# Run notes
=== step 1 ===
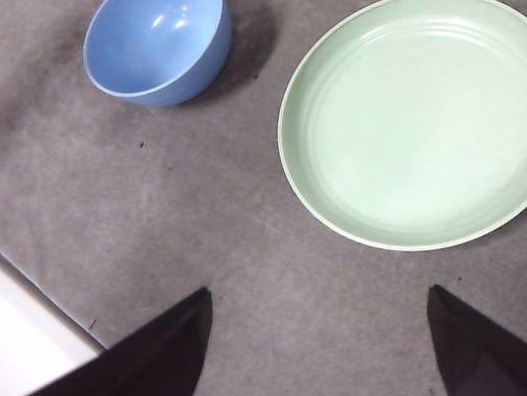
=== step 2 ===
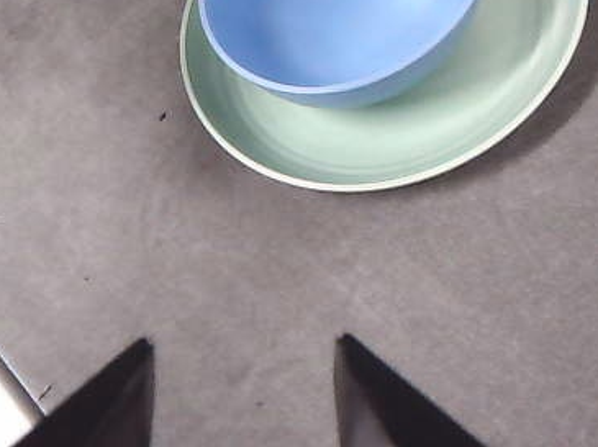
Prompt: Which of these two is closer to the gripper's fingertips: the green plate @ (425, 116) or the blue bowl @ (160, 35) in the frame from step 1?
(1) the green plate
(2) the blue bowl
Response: (1)

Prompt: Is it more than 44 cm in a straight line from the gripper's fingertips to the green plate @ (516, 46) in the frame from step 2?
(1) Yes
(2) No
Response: (2)

